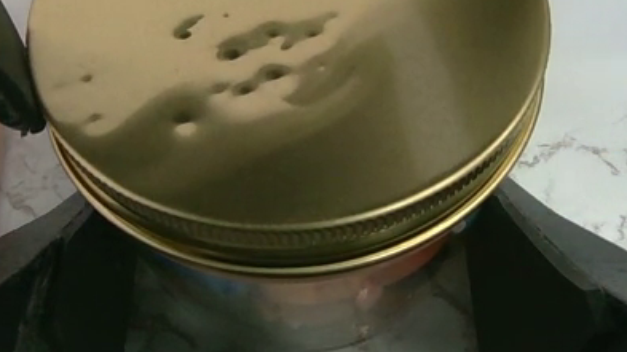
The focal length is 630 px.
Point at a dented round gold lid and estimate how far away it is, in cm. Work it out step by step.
Pixel: (289, 37)
Endpoints: (31, 51), (546, 51)
Span in the image = 546 - 31 = 515 px
True span ~ 7.7 cm
Depth = focal length * true span / span in the image = 630 * 7.7 / 515 = 9.4 cm
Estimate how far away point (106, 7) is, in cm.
9.8
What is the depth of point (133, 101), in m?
0.089
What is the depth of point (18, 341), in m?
0.079
